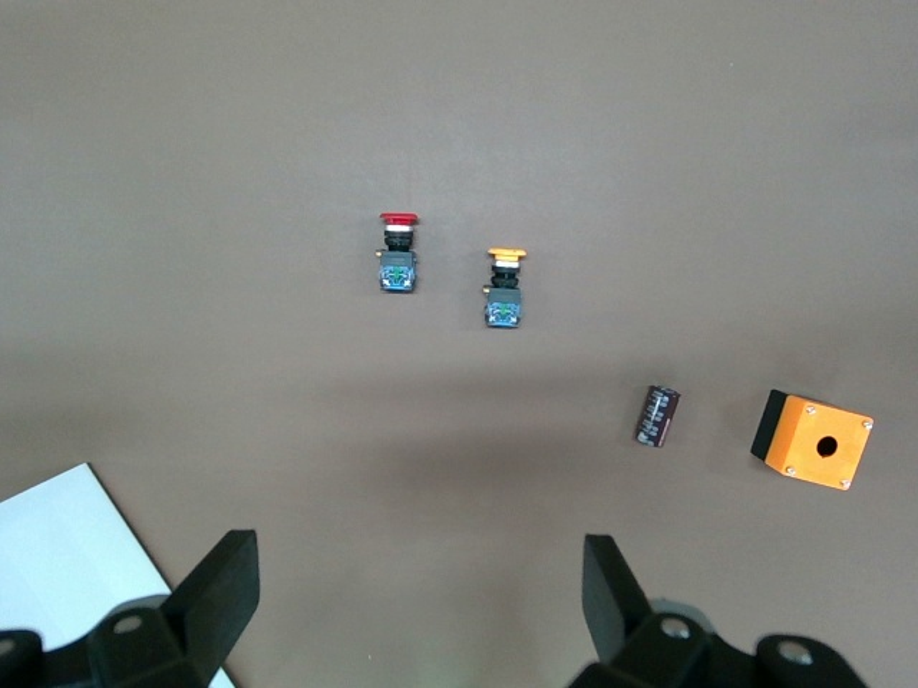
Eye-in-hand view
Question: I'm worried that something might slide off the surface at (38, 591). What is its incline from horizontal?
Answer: ~89°

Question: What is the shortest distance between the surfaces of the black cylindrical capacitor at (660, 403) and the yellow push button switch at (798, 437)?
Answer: ~101 mm

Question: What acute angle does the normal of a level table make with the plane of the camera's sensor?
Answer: ~82°

